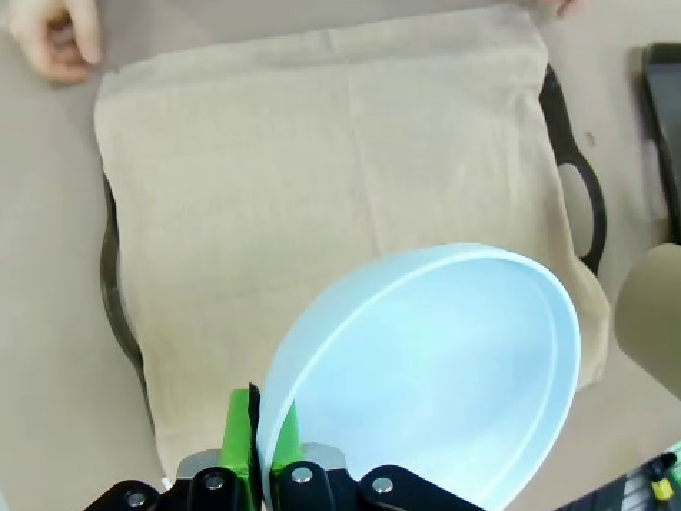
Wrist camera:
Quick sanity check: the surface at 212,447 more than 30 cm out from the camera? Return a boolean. True
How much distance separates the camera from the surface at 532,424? About 17 cm.
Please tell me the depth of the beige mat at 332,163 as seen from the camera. About 41 cm.
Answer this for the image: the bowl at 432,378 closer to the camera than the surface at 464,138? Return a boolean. True
